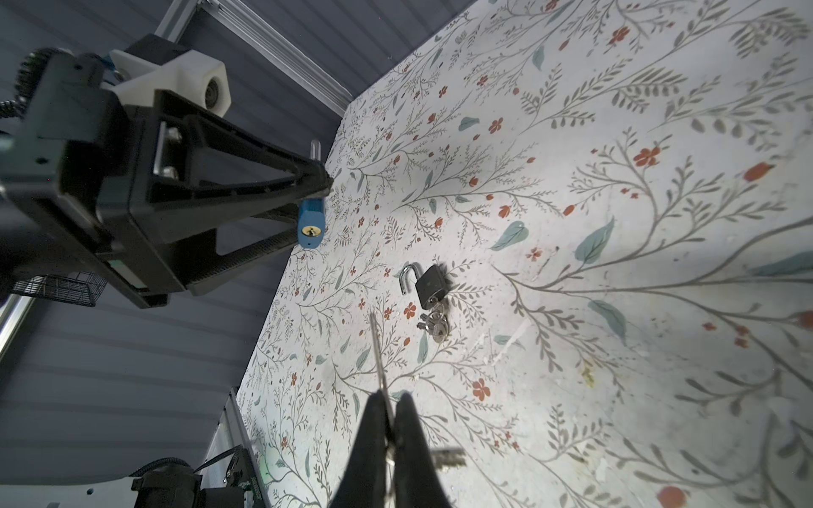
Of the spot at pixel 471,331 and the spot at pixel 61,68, the spot at pixel 61,68 is higher.
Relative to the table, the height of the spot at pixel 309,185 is 16.2 centimetres.
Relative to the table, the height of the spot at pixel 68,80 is 25.3 centimetres.
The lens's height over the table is 20.1 centimetres.
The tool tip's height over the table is 13.1 centimetres.
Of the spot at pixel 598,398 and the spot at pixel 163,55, the spot at pixel 598,398 is lower.
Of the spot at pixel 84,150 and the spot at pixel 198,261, the spot at pixel 84,150 is higher.
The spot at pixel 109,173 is 23.0 centimetres above the table.
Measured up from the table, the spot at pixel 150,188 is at 21.6 centimetres.
